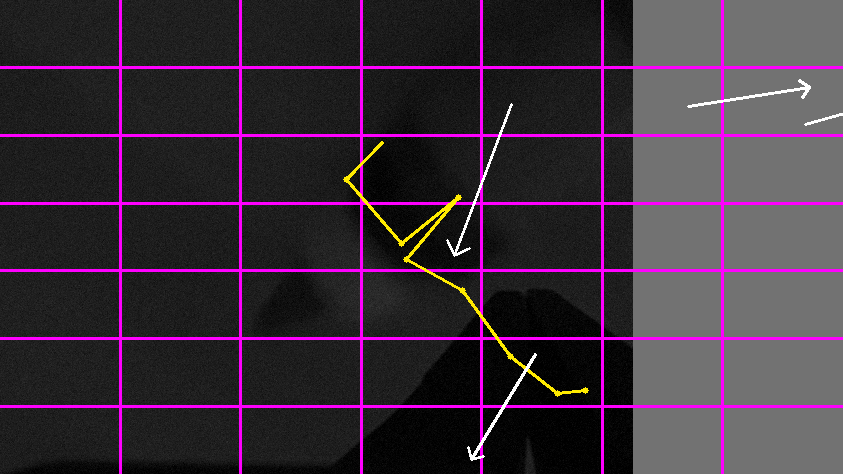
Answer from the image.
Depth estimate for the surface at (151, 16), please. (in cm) about 16.2 cm
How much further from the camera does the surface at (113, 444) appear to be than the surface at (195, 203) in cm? about 3.7 cm
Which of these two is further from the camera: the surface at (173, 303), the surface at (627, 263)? the surface at (173, 303)
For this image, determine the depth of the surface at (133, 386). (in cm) about 20.6 cm
